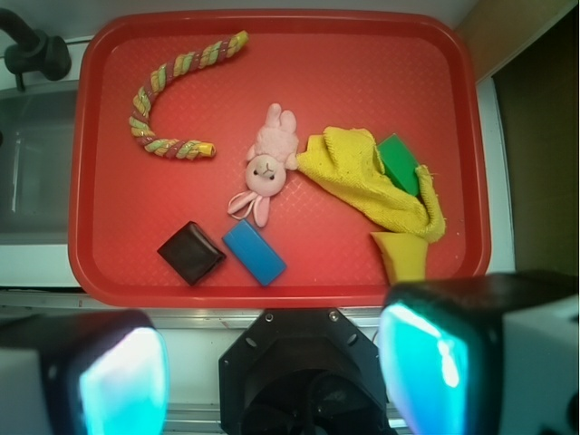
Operator: how far away is point x=429, y=227 from the camera in this shot
Report lengths in mm. Use a full sentence.
Robot: The camera depth at point x=429, y=227 is 274 millimetres.
Operator: Checking: how far is the tray at x=363, y=81 from point x=238, y=70? Report lengths in mm. Use a full sentence.
Robot: The actual distance between the tray at x=363, y=81 and point x=238, y=70 is close to 131 millimetres.
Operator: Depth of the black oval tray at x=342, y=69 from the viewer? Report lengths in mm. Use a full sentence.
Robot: I can't find the black oval tray in this picture.
